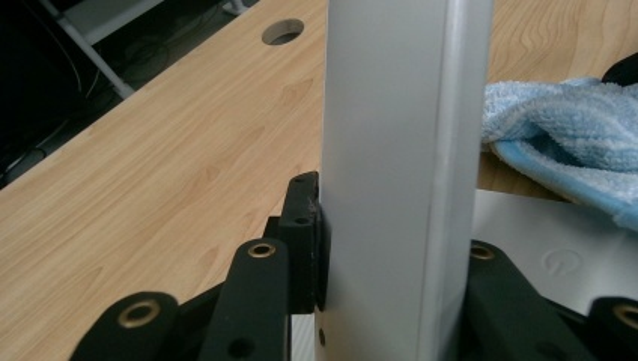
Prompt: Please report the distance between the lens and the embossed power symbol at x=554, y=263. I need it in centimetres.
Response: 16.6

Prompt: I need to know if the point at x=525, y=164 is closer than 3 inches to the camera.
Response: Nope

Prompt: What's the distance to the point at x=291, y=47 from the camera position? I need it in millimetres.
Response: 341

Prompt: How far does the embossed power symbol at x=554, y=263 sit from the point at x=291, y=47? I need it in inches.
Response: 11.6

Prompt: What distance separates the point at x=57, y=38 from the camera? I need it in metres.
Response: 1.421

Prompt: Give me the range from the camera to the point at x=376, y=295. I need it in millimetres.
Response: 69

